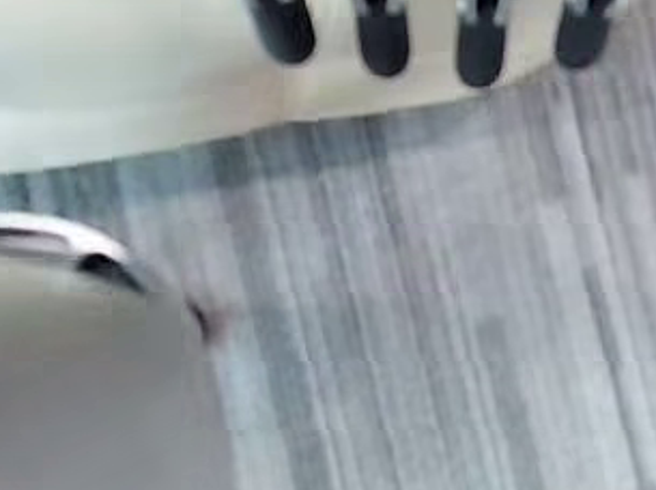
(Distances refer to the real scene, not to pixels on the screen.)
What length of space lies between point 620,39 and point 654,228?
0.22 meters

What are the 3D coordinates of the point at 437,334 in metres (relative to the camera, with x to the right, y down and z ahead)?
(0.107, 0.088, 0.633)

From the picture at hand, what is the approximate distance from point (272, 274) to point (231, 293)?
38 mm

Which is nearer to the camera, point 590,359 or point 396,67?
point 396,67

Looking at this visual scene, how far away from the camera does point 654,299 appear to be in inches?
26.18

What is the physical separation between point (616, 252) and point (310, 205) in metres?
0.33

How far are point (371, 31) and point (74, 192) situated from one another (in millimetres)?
492

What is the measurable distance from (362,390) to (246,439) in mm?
108

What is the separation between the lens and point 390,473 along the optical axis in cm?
62.3

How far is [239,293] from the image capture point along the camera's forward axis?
61.2cm

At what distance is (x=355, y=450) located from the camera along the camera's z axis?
620 mm

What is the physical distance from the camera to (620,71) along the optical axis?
672 millimetres

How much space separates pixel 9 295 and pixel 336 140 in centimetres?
45.1

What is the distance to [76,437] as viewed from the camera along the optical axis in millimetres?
193

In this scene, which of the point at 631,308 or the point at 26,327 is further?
the point at 631,308

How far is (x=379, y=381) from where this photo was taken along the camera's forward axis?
2.048 ft

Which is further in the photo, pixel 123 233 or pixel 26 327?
pixel 123 233

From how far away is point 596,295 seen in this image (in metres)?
0.66

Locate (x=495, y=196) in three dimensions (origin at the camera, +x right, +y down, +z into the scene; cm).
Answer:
(17.1, -5.0, 64.6)

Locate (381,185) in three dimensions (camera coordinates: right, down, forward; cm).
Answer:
(5.2, -5.8, 63.1)

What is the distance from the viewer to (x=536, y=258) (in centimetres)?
65.0
